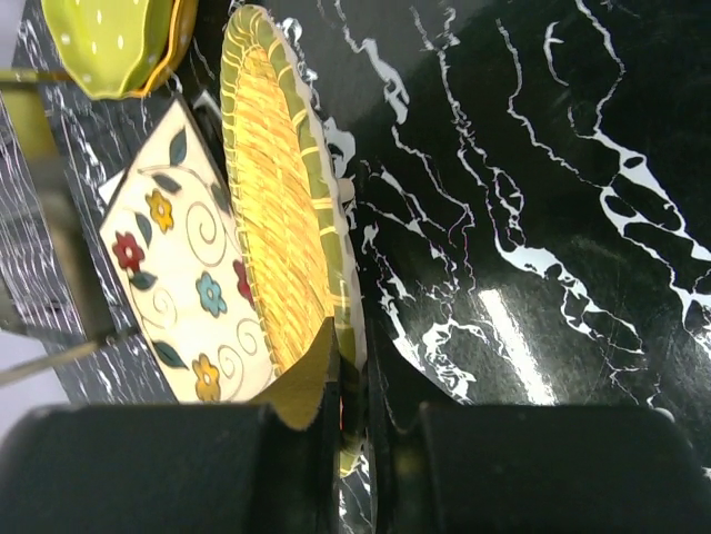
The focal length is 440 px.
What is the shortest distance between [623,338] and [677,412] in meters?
0.042

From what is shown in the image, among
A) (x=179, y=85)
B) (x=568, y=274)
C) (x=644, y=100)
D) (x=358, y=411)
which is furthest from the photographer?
(x=179, y=85)

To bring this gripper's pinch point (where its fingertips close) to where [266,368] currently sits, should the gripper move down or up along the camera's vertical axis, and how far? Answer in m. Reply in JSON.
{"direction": "down", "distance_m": 0.049}

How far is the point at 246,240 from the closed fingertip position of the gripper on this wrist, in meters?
0.113

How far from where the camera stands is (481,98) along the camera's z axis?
0.219 m

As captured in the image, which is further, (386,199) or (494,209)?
(386,199)

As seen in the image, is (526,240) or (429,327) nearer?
(526,240)

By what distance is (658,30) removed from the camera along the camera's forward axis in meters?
0.171

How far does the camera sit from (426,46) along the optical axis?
0.749 feet

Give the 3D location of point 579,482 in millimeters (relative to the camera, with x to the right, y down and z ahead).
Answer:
(15, 15, 30)

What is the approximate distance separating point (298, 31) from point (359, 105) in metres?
0.065

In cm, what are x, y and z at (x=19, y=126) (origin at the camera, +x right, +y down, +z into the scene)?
(-31.5, -13.4, 39.8)

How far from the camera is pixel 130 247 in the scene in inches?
15.48

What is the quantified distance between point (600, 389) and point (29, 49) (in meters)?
0.666

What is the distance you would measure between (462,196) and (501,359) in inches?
3.86

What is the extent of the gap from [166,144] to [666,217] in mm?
301

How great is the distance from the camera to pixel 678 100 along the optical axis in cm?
17.4

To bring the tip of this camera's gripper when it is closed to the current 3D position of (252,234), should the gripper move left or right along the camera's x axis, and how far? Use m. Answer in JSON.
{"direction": "left", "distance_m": 0.055}

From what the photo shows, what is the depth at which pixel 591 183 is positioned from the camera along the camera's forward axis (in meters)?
0.201

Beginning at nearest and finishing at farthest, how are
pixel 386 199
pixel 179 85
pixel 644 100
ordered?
1. pixel 644 100
2. pixel 386 199
3. pixel 179 85

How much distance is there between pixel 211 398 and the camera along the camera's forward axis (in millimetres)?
368

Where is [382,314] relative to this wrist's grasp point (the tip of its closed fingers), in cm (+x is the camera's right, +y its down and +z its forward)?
(1.7, 1.0, 15.0)

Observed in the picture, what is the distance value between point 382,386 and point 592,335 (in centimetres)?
17.5

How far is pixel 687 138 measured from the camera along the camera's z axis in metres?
0.175

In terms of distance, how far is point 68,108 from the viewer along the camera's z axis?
492mm

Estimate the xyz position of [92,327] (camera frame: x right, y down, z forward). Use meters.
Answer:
(-0.274, 0.057, 0.443)
